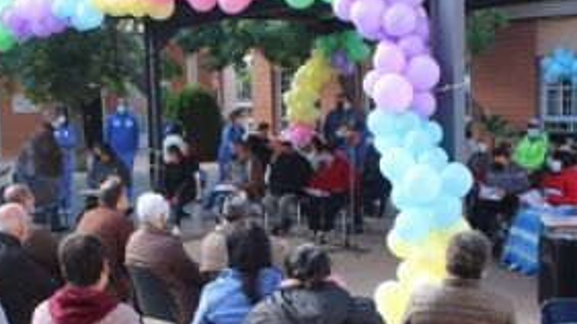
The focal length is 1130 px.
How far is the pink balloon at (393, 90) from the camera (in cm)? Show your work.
Endpoints: (372, 93), (413, 93)
True size ≈ 26.7 cm
Size in the image = 413 - 372 = 41 px
Distance = focal length · true size / size in the image = 1130 · 26.7 / 41 = 735.9 cm
